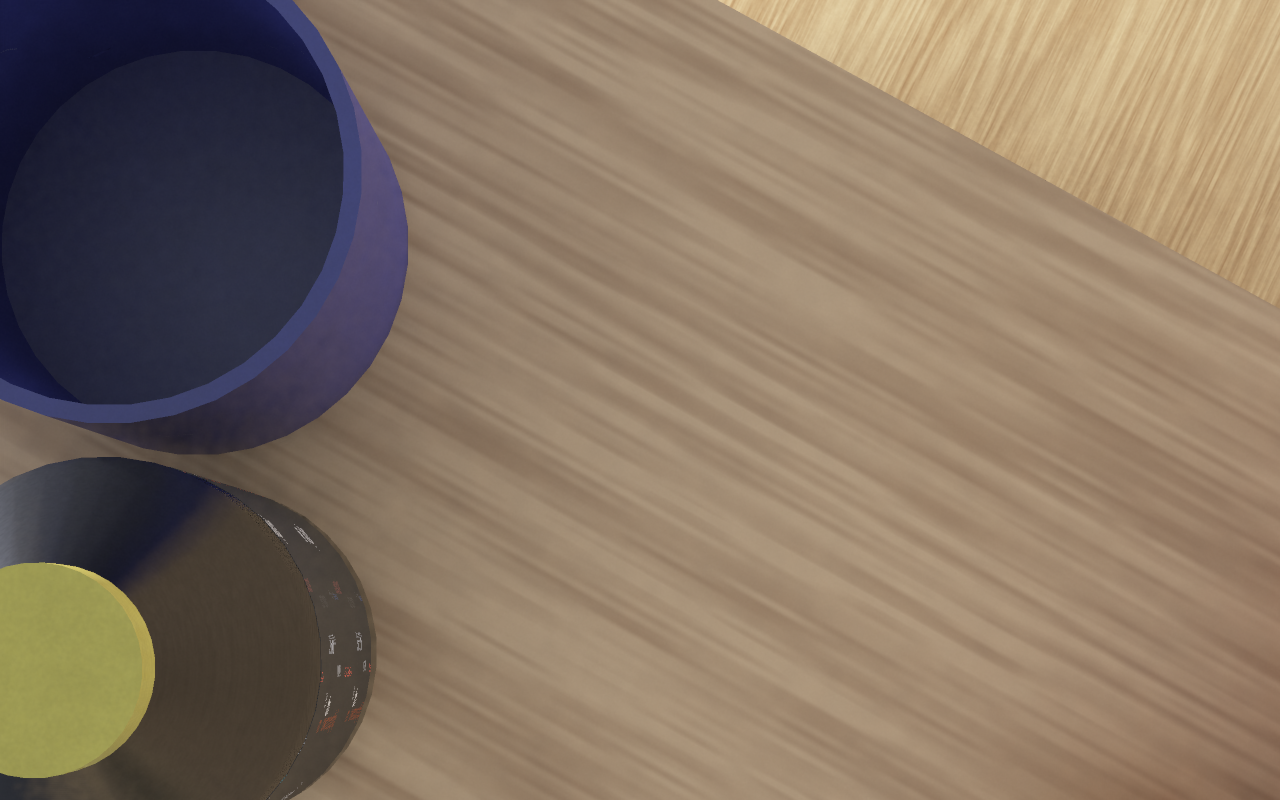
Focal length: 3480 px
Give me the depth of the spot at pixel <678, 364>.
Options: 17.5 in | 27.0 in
27.0 in
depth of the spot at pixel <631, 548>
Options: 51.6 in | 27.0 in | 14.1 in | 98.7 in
27.0 in
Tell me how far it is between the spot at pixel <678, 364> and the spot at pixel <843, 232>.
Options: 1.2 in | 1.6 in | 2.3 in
1.6 in
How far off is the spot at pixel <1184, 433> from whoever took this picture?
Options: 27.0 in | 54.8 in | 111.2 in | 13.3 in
27.0 in
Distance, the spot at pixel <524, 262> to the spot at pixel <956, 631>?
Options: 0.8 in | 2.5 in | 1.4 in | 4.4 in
4.4 in
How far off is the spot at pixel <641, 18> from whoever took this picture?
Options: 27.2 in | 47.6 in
27.2 in
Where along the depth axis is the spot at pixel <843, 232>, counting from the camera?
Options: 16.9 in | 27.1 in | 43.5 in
27.1 in
